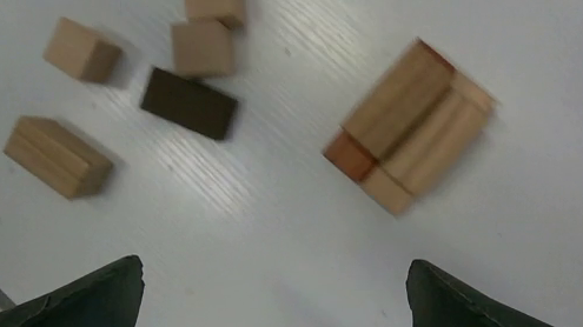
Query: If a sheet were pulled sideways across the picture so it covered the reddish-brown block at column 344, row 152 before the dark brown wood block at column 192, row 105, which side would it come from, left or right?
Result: right
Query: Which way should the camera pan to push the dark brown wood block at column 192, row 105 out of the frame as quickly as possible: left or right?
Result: right
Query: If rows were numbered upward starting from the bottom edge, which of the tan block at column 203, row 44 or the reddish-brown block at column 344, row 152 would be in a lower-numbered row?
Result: the reddish-brown block
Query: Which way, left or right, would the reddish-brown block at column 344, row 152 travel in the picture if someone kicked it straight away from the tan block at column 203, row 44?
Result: right
